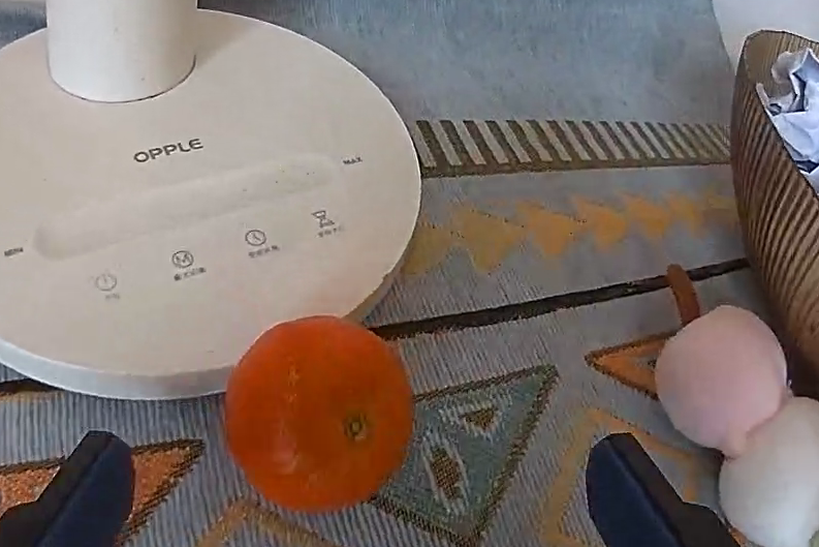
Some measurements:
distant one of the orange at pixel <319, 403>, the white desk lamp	The white desk lamp.
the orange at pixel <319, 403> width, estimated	1.5 inches.
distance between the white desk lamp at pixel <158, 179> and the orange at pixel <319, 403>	3.3 inches.
